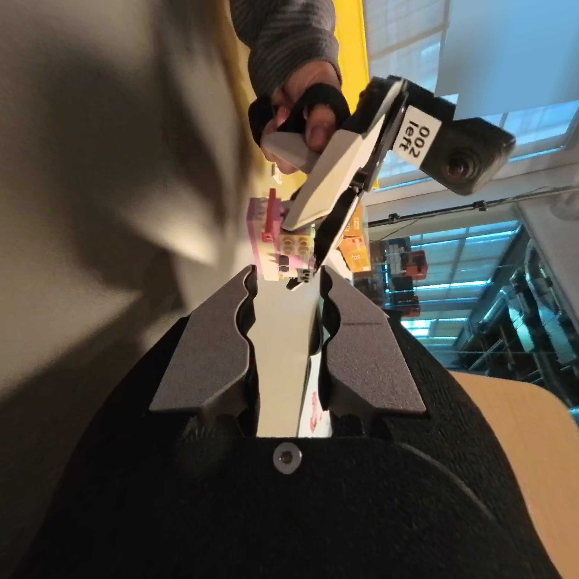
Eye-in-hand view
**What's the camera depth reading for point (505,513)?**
46 millimetres.

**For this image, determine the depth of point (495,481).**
That's 50 millimetres.

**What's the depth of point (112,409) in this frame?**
Looks like 63 millimetres.

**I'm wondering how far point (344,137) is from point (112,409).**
roughly 148 millimetres

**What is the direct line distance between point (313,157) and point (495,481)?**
They're about 147 millimetres apart.

